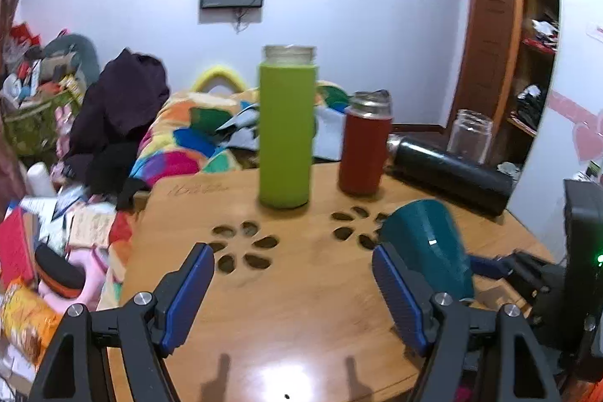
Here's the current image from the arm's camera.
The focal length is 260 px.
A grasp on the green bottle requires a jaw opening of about 5.7 cm.
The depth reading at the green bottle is 22.5 cm.
